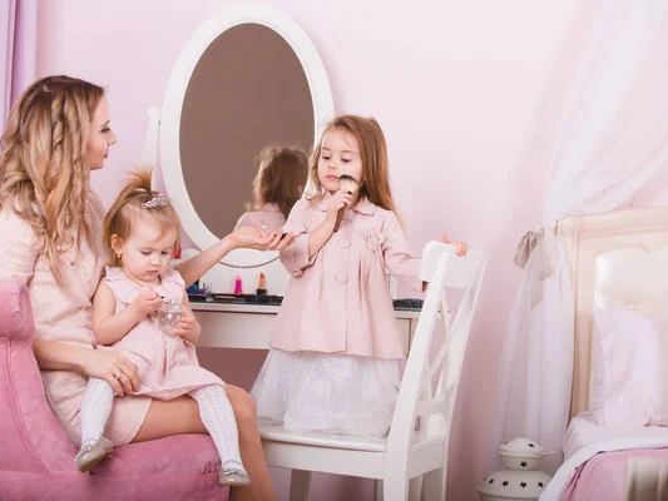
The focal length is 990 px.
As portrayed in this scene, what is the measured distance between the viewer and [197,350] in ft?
11.8

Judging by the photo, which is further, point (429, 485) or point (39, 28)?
point (39, 28)

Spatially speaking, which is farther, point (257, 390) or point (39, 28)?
point (39, 28)

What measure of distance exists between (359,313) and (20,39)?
173 cm

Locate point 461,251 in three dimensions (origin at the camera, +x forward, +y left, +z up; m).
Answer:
(2.57, -0.33, 0.00)

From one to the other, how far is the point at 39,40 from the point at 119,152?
53 centimetres

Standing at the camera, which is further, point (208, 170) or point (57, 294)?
point (208, 170)

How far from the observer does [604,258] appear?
3.22 meters

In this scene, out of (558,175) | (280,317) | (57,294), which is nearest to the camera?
(57,294)

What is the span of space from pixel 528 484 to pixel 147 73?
2.00m

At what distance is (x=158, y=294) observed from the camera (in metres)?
2.35

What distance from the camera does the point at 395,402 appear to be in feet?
8.48

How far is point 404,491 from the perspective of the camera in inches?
92.7

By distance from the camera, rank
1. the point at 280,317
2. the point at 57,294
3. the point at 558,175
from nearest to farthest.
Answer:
1. the point at 57,294
2. the point at 280,317
3. the point at 558,175

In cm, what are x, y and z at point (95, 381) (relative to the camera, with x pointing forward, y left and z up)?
(221, 53, -29)

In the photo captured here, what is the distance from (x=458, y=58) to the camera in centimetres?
354

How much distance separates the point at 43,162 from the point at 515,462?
159 centimetres

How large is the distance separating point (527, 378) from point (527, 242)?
17.3 inches

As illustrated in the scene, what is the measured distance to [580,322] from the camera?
322 cm

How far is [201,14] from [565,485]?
217cm

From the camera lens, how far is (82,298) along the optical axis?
234 cm

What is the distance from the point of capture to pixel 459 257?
8.34 ft

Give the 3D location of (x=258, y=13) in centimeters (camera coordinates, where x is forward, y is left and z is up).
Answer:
(349, 26, 83)
